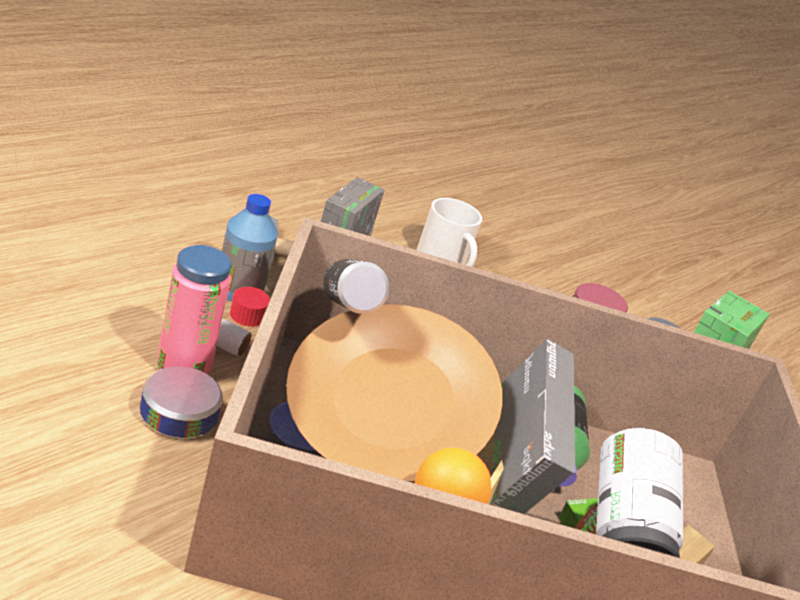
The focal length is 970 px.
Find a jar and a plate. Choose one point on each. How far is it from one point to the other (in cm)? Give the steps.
Jar: pixel (194, 308), depth ≈ 104.3 cm
Plate: pixel (393, 389), depth ≈ 102.2 cm
Offset in the image plane ≈ 22.9 cm
Depth offset = 104.3 − 102.2 = 2.1 cm
Distance = √(offset in the image plane² + depth offset²) = √(22.9² + 2.1²) = 23.0 cm
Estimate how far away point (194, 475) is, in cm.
99.5
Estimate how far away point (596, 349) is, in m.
1.183
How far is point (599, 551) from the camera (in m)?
0.828
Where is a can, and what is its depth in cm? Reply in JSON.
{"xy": [181, 402], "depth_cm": 102.6}
